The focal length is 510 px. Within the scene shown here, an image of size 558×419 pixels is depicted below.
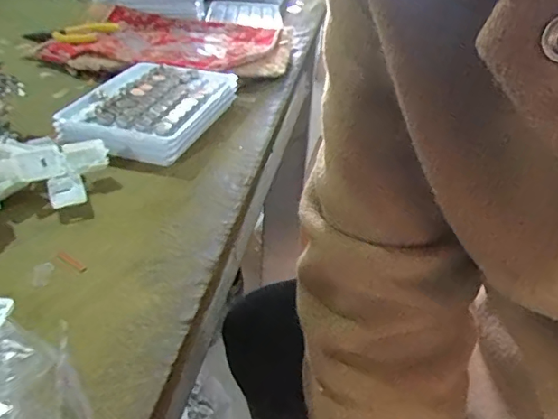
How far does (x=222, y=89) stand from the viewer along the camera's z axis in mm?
421

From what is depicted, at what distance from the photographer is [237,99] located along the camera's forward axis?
0.446m

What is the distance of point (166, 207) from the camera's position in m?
0.314

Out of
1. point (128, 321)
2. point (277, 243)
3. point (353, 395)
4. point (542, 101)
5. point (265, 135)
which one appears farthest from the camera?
point (277, 243)

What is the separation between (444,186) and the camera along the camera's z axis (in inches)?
8.07

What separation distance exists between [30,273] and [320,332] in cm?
15.5

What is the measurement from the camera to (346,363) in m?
0.279

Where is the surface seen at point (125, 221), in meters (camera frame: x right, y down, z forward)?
(-0.091, 0.007, 0.300)

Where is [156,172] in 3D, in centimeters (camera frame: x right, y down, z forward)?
(-8.3, -2.5, 34.2)

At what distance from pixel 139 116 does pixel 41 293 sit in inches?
6.22

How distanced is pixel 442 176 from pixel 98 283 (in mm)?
171

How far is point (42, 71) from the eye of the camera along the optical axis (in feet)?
1.587

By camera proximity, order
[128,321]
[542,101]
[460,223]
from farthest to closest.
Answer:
[128,321], [460,223], [542,101]

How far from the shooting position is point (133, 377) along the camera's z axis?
0.208 meters

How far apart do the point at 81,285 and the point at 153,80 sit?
8.74 inches

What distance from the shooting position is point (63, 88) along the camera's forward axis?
0.462 metres

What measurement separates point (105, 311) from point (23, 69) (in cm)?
33.2

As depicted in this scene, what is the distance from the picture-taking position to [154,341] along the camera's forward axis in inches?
8.82

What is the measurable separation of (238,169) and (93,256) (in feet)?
0.404

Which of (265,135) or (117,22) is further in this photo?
(117,22)

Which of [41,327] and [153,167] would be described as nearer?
[41,327]

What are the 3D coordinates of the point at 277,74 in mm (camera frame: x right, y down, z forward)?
(-1, -133, 497)

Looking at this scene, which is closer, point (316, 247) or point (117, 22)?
point (316, 247)
